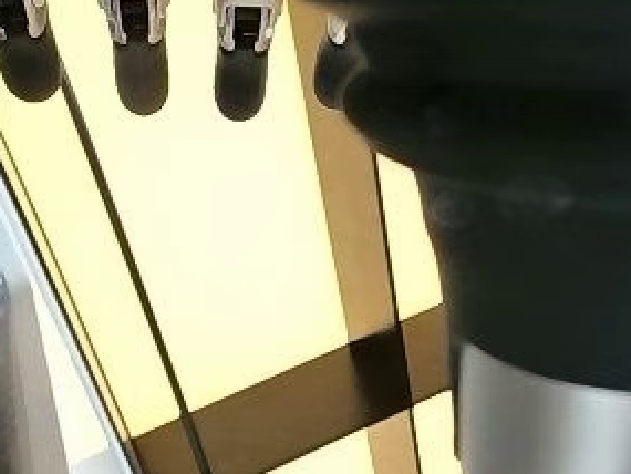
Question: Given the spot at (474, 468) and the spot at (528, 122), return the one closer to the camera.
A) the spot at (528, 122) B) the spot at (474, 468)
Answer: A

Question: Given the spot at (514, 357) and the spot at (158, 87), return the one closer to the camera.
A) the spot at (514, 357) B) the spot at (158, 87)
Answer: A

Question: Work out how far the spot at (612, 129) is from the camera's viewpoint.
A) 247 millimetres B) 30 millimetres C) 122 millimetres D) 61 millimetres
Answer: D

